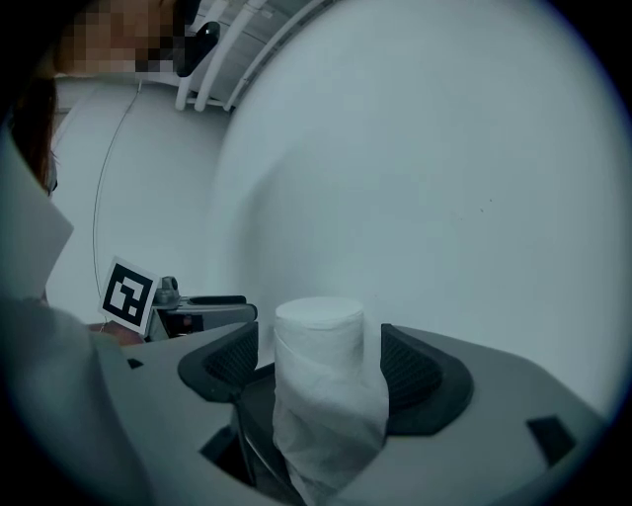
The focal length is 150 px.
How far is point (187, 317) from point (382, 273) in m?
0.19

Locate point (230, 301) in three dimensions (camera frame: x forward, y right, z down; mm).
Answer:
(219, -143, 83)

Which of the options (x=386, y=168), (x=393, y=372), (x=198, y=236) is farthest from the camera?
(x=198, y=236)

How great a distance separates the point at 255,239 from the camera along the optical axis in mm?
277

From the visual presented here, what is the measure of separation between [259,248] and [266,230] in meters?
0.04

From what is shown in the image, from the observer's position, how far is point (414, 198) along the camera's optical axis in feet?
0.32

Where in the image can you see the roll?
[321,341]

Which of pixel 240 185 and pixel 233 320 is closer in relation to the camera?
pixel 233 320

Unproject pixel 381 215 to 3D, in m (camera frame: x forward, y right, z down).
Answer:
(0.114, 0.053, -0.029)

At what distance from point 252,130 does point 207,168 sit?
796mm

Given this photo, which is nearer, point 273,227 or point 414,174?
point 414,174

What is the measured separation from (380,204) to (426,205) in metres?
0.04

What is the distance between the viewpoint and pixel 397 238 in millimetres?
105

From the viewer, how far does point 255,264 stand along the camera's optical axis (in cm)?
27.3

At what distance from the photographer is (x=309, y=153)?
0.585 feet

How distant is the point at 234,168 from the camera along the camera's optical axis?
449mm

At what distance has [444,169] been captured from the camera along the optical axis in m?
0.08

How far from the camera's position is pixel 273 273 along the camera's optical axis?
227 mm
